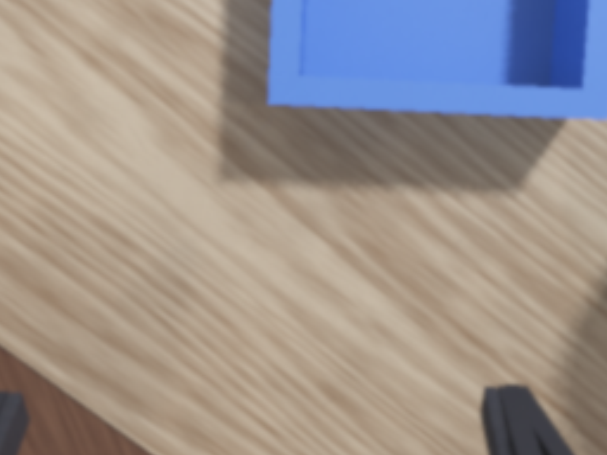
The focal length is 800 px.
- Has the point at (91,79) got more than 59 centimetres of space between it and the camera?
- no
